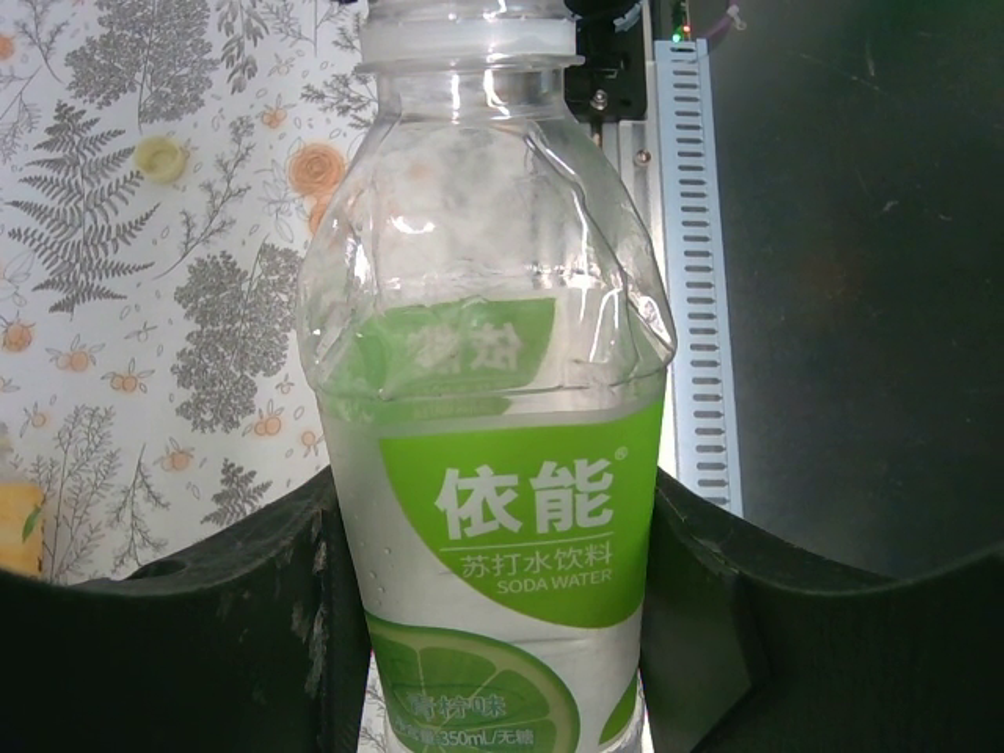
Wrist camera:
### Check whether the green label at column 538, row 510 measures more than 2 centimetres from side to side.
Yes

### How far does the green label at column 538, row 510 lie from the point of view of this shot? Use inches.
3.5 inches

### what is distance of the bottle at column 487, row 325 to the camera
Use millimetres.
83 millimetres

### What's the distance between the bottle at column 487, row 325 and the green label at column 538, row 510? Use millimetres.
29 millimetres

